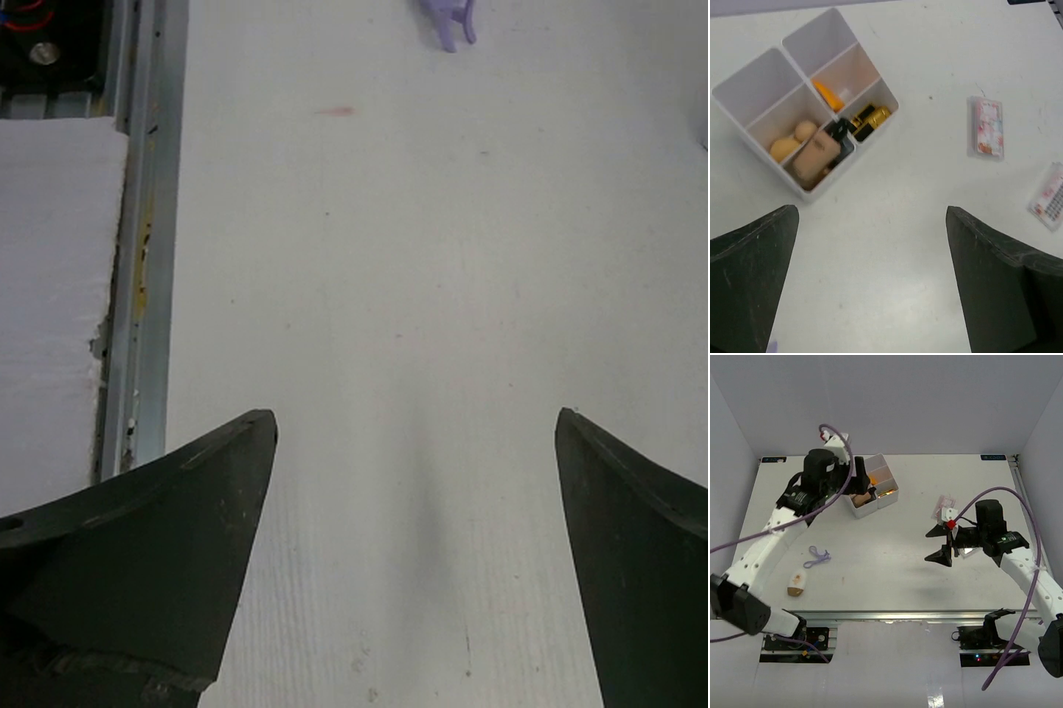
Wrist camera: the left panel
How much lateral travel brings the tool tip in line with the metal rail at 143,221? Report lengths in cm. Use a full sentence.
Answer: Measured left/right from the fingertips, the metal rail at 143,221 sits 18.4 centimetres left.
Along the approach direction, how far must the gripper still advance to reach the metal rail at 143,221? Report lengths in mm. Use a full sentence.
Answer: To be level with the metal rail at 143,221, the gripper must still advance 219 millimetres.
